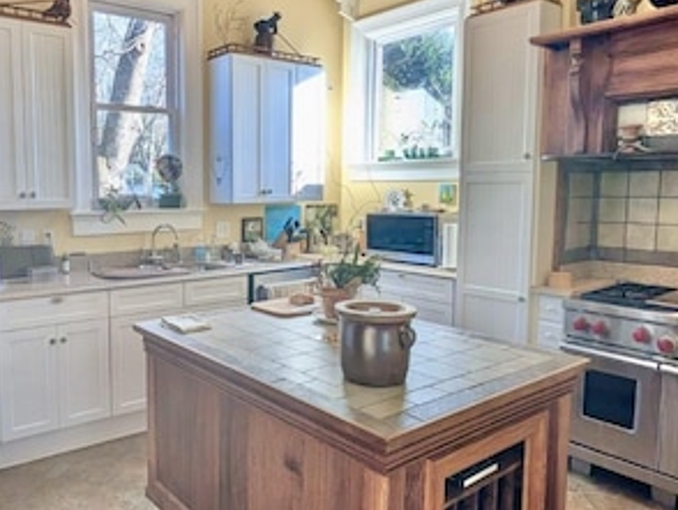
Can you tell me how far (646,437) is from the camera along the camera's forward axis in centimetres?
303

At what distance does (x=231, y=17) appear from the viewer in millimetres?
4312

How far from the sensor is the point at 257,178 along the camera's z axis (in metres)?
4.29

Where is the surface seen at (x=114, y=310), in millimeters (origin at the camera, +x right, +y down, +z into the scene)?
(-1293, 312, 3243)

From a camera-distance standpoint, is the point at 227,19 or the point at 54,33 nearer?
the point at 54,33

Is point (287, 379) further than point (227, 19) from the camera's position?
No

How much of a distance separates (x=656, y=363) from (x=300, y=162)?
8.76ft

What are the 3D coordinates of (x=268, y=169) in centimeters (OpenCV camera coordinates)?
(-55, -63, 436)

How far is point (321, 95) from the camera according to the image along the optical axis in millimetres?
4807

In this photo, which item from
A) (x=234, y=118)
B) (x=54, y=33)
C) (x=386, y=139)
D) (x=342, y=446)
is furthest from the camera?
(x=386, y=139)

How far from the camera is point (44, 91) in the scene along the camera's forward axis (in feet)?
10.6

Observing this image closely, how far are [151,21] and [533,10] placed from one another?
238cm

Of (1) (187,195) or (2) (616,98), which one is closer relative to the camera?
(2) (616,98)

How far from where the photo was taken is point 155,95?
4.00 meters

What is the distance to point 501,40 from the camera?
350 cm

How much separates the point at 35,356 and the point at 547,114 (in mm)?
2971

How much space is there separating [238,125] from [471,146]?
1543 mm

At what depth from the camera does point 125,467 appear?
9.95ft

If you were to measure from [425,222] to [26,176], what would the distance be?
257cm

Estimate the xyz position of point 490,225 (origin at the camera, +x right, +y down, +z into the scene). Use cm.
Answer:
(80, -18, 361)

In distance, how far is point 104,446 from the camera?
10.7ft

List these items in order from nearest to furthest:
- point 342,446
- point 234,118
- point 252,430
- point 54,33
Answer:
point 342,446
point 252,430
point 54,33
point 234,118

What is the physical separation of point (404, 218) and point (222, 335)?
2407mm
